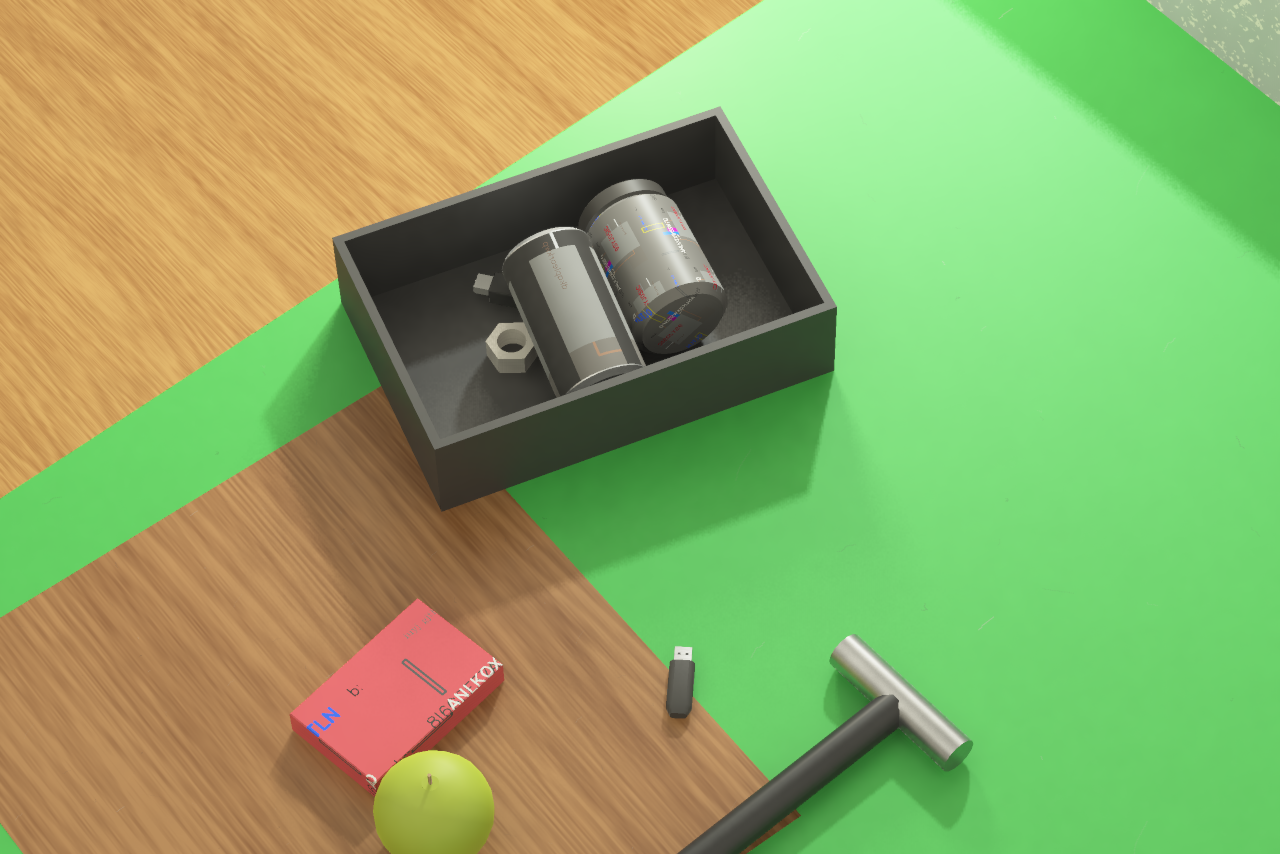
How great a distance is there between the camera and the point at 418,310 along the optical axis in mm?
2560

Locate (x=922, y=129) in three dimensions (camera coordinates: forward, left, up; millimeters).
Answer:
(2655, -211, 222)

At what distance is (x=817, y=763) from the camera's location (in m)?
2.311

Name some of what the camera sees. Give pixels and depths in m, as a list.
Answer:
- jar (653, 266): 2.487 m
- USB stick (680, 683): 2.366 m

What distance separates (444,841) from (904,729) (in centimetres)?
31.7

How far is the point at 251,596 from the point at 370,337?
207 millimetres

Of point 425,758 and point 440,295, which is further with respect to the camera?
point 440,295

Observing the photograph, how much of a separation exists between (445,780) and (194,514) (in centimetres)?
32.3

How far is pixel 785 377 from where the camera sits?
8.227 ft

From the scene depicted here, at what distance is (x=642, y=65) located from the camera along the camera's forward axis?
3.711 m

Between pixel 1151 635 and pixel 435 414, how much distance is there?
0.524m

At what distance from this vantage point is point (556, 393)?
2.471m

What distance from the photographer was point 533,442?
2442 millimetres

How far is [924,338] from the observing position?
100.07 inches

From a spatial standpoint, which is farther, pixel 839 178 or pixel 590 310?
pixel 839 178

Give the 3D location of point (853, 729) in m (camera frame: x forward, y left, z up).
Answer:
(2.326, -0.140, -0.198)

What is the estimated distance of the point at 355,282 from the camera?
248.5cm

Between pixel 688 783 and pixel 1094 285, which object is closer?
pixel 688 783
